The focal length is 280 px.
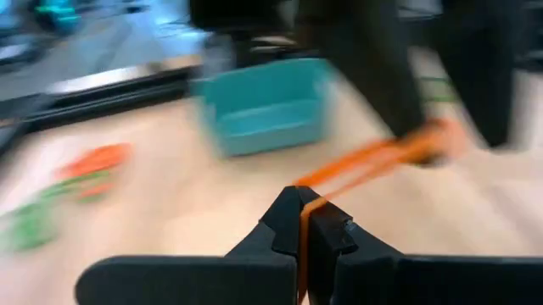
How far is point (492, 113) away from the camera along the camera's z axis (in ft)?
0.342

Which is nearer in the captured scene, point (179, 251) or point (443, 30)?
point (443, 30)

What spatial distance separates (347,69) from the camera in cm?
11.0

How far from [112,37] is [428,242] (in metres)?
4.140

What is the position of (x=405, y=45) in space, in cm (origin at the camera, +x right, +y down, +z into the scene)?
(4.2, -3.5, 8.7)

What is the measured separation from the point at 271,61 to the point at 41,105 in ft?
1.267

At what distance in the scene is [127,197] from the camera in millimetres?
298

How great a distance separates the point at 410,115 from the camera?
0.092 meters

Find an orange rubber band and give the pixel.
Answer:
(365,161)

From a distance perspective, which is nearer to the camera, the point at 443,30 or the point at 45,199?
the point at 443,30

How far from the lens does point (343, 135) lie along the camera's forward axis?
316 millimetres

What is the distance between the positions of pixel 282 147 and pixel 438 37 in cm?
20.9

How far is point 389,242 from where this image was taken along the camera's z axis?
0.218 m

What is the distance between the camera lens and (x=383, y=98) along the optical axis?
9.9cm

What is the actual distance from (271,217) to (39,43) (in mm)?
4606

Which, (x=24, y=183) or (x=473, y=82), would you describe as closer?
(x=473, y=82)

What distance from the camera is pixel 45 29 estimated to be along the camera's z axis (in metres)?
3.487

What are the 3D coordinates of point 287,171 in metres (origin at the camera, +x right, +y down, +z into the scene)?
(0.014, 0.017, 0.290)
